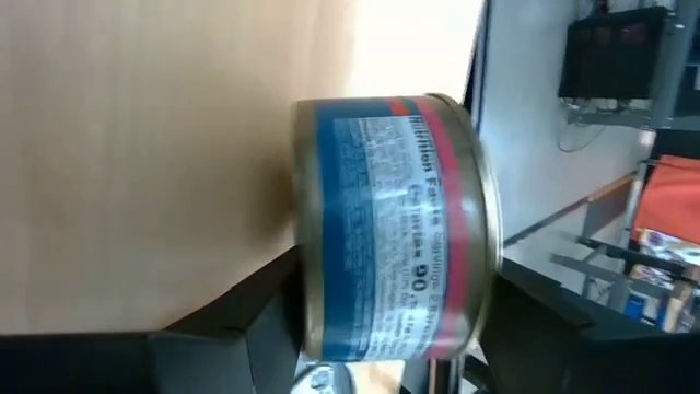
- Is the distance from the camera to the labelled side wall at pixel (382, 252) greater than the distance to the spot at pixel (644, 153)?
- No
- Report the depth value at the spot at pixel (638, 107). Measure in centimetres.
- The depth is 225.3 centimetres.
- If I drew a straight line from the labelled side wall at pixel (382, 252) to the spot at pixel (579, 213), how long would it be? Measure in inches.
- About 147.0 inches apart.
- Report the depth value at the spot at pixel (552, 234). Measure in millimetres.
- Around 2924 millimetres.
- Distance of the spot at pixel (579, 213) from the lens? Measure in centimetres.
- Roughly 321.5 centimetres from the viewpoint.
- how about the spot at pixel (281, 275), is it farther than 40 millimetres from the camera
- Yes
